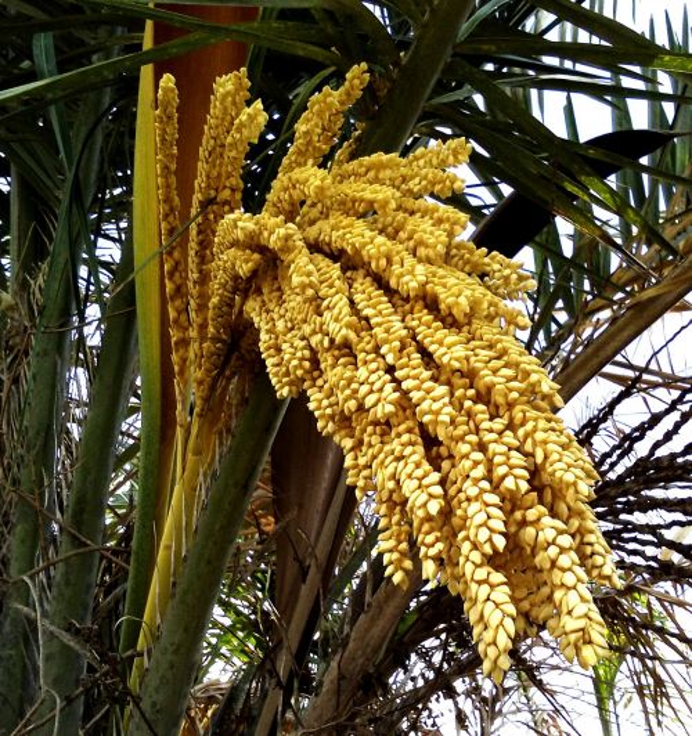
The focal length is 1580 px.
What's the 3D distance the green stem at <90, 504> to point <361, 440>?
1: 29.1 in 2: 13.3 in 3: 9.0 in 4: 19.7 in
4
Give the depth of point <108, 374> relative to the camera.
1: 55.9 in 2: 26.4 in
1
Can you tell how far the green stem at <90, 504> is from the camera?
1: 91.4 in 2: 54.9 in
2
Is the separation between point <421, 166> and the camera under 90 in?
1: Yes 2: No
1
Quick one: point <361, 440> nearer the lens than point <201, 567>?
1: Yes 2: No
1
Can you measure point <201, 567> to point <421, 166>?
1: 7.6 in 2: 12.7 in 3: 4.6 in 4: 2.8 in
2
